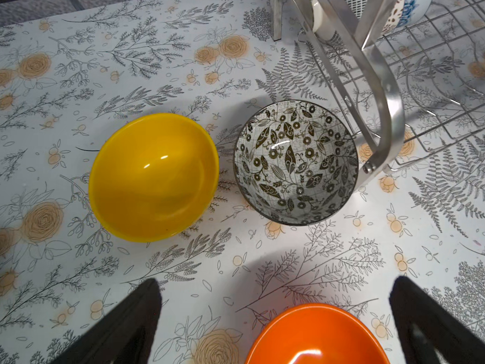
Determine, in the wrist camera frame, whether the TCP must shift up or down to point straight at the orange bowl near x=316, y=334.
[A] down
[B] up
A
Which way is the orange bowl near x=316, y=334 from the gripper, left or right?
[A] left
[B] right
B
Please report the distance between the lens and the yellow bowl near x=153, y=178.
[A] 5.8 cm
[B] 25.1 cm
[C] 52.2 cm
[D] 12.1 cm
B
does the tool need to go right to center on the leaf bowl near x=295, y=162
[A] No
[B] Yes
B
The yellow bowl near x=153, y=178, left or right of the fingertips, and how much?
[A] left: 12.7 cm
[B] right: 12.7 cm
A
